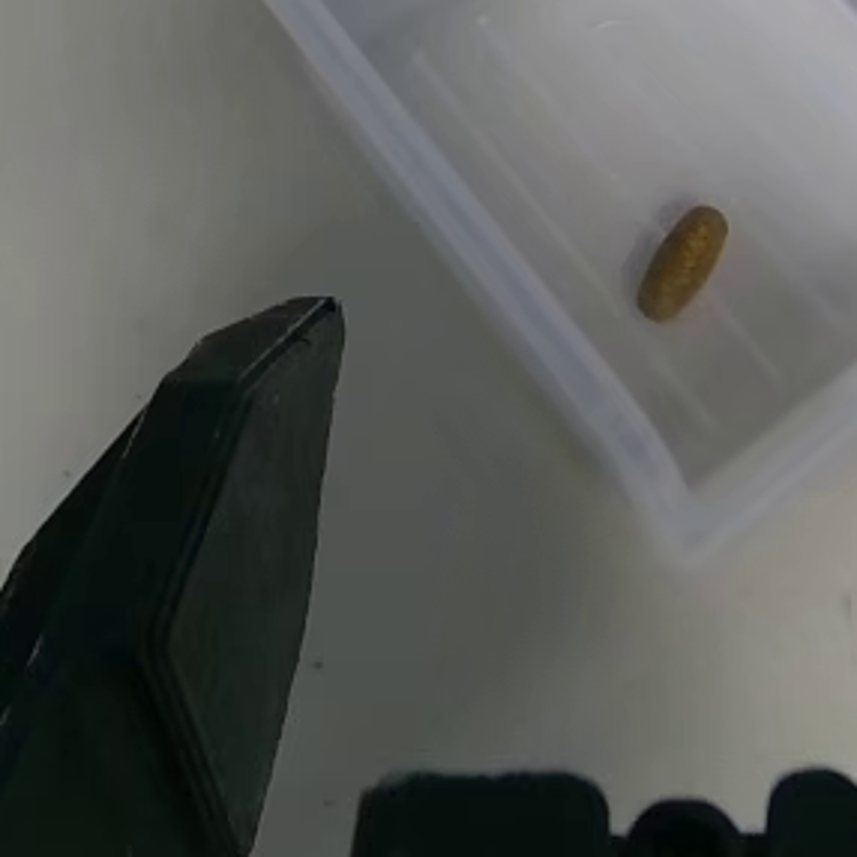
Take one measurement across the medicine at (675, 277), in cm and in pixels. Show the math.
Real span ≈ 2.0 cm
Edge pixels: (654, 321), (710, 209)
Apparent span = √((710 - 654)² + (321 - 209)²) = 125 px
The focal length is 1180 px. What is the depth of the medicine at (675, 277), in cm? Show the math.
Depth = focal length · real span / apparent span = 1180 · 2.0 / 125 = 18.9 cm
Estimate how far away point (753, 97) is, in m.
0.205
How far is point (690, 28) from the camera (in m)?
0.209
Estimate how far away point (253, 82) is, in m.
0.193
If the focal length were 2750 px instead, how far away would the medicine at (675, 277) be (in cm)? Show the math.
Depth = focal length · real span / apparent span = 2750 · 2.0 / 125 = 44.0 cm
